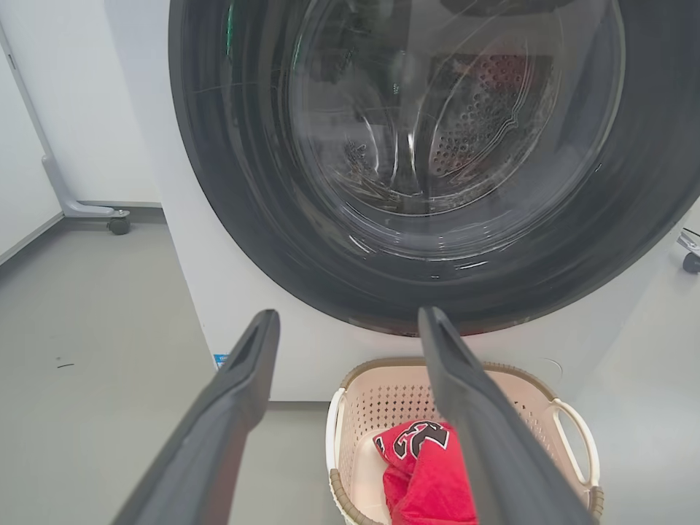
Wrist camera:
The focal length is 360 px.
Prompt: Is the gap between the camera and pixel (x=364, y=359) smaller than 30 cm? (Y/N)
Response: N

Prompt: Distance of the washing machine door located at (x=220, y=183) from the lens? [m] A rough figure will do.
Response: about 0.35 m

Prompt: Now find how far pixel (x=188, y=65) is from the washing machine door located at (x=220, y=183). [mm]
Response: about 101 mm

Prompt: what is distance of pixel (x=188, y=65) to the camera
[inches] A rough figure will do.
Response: about 11 in

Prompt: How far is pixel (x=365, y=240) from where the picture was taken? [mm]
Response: about 399 mm

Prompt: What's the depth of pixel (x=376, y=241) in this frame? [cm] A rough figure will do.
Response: about 40 cm

